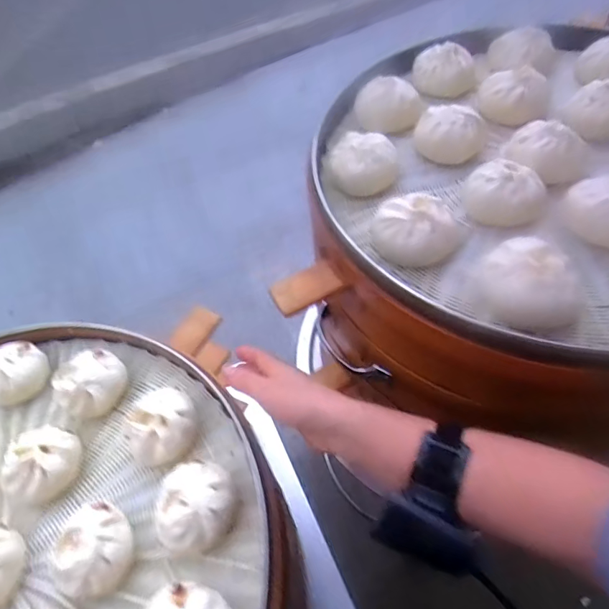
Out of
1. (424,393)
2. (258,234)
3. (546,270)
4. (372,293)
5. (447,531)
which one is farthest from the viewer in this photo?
(258,234)

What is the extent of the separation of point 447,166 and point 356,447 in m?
0.313

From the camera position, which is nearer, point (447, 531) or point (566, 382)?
point (447, 531)

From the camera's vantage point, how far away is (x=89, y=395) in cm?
44.8

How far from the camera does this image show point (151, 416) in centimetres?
42.2

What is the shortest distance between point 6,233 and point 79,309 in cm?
60.3

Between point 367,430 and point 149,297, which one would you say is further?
point 149,297

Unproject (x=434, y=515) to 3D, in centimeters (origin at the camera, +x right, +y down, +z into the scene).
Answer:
(9.3, 15.0, 31.4)

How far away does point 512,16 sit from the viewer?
128.6cm

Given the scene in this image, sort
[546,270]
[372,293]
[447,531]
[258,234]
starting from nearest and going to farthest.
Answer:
[447,531], [546,270], [372,293], [258,234]

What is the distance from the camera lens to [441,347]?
376 millimetres

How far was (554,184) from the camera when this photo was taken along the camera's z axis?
43.9 centimetres

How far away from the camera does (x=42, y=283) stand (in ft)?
6.013

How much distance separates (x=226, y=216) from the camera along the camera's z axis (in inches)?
73.37

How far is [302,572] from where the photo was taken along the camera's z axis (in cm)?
68.0

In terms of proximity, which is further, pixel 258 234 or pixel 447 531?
pixel 258 234

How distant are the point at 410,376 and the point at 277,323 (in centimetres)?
125.4

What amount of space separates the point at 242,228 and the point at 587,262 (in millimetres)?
1521

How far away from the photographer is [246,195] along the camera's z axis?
1857 mm

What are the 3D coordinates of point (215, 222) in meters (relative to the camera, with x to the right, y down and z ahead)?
(-0.379, -0.346, 1.867)

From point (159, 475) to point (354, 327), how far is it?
247mm

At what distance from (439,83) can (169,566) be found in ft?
1.975

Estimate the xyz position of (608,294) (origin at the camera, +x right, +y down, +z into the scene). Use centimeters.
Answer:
(26.8, -0.9, 38.9)
